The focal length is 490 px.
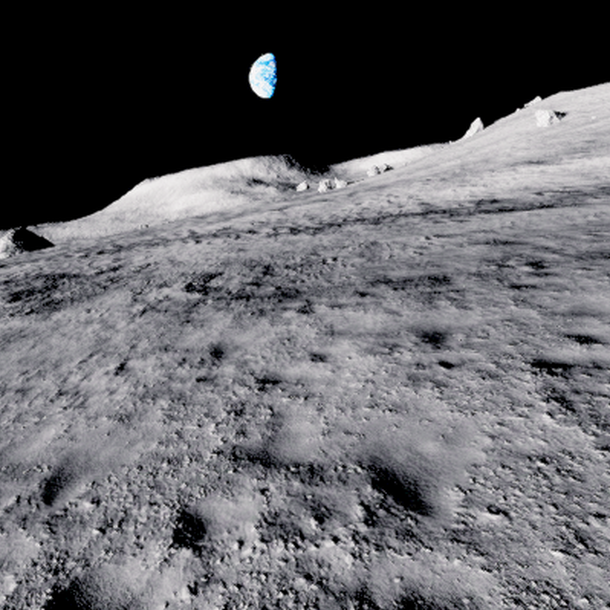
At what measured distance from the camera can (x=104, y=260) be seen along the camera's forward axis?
39.3 m

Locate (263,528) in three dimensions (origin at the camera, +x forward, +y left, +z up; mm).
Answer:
(4648, 357, -1944)

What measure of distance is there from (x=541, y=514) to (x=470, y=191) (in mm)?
33625

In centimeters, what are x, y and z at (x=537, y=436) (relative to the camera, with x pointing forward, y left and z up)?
(509, -237, -130)

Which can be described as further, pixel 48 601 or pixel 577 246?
pixel 577 246

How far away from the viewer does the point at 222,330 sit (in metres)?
11.5

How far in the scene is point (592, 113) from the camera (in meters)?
55.6

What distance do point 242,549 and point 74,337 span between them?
36.8 ft

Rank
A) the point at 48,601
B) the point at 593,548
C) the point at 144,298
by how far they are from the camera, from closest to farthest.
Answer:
the point at 593,548 → the point at 48,601 → the point at 144,298

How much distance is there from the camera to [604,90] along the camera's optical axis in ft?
208

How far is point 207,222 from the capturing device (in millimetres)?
72632

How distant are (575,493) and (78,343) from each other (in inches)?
475

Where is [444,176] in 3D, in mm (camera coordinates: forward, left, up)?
(48798, -14412, 13436)

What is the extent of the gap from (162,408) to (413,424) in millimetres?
3938

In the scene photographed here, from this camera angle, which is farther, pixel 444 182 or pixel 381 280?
pixel 444 182

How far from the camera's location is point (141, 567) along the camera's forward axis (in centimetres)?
451

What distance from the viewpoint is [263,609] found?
3.81 metres

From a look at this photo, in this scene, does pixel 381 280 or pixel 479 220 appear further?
pixel 479 220

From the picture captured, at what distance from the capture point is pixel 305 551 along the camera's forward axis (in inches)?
168

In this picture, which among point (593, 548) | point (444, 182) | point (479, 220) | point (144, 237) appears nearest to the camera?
point (593, 548)

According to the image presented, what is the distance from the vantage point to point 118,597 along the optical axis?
425 cm

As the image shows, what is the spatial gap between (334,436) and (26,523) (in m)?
3.34

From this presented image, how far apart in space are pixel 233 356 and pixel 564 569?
6806 mm
